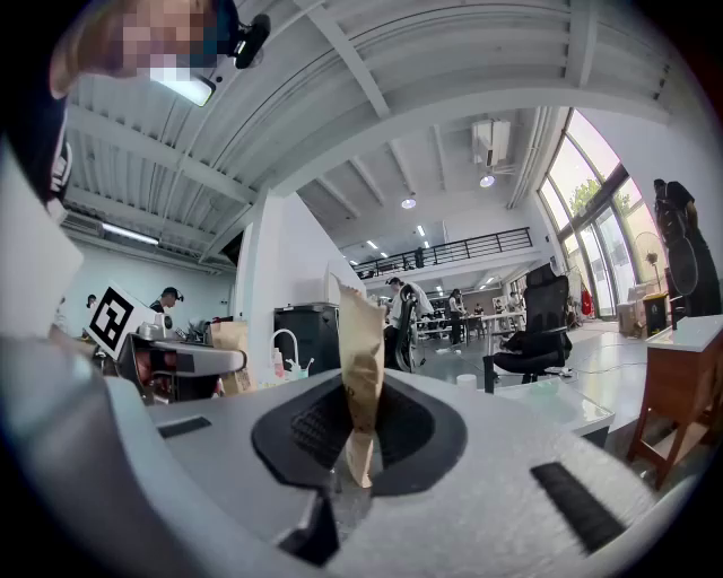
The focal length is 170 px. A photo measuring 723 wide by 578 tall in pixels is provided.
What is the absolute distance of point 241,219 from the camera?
2.042m

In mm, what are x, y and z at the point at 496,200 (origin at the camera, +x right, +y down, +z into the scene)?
(4894, -3112, 4941)

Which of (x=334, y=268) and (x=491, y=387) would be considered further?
(x=334, y=268)

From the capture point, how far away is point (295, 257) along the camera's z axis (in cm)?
296.7

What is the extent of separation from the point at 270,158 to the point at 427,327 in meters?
6.330

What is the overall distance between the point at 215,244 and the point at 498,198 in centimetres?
844.6

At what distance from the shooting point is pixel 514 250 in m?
4.418

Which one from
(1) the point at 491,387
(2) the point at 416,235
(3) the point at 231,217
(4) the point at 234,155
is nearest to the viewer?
(1) the point at 491,387

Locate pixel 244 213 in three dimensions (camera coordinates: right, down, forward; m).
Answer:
(-1.620, -0.966, 1.944)

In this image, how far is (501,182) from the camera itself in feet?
14.340

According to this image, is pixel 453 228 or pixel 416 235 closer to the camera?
pixel 453 228

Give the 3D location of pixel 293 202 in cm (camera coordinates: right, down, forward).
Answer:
(-146.1, -170.9, 318.9)

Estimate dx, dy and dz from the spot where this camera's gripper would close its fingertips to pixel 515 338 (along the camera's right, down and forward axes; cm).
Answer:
(127.9, 39.4, 100.1)

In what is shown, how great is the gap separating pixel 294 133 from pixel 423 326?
6.314 metres

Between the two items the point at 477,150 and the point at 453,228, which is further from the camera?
the point at 453,228

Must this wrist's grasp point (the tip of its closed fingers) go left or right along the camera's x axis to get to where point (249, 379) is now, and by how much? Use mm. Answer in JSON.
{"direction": "left", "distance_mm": 133}

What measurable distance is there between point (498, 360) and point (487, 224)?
5979 millimetres

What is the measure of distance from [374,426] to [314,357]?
1.484 m

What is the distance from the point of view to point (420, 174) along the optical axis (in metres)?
5.265

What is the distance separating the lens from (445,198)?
5.866 meters

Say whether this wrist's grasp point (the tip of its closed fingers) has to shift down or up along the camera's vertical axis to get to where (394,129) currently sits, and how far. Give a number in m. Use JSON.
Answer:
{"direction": "up", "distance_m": 1.335}

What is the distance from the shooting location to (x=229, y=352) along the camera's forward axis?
15.6 cm

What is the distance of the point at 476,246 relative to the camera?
5194mm

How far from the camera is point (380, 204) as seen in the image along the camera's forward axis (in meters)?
6.870

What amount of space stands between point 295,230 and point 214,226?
1.529 m

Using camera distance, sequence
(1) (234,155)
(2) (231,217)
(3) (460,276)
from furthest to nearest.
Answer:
1. (3) (460,276)
2. (2) (231,217)
3. (1) (234,155)

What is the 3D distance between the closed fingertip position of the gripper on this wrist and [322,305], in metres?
1.487
